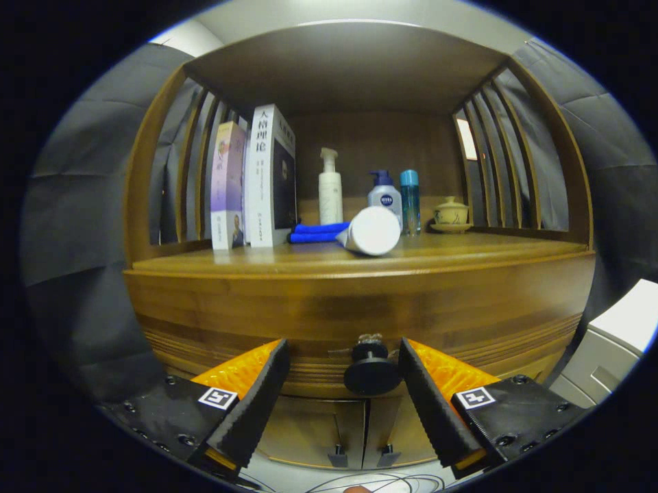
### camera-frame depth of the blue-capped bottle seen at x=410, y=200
Around 15.4 in

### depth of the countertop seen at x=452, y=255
Around 6.0 in

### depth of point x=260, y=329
Around 6.1 in

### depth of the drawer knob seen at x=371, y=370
Around 4.4 in

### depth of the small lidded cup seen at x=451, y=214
Around 15.0 in

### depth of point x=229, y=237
Around 12.3 in

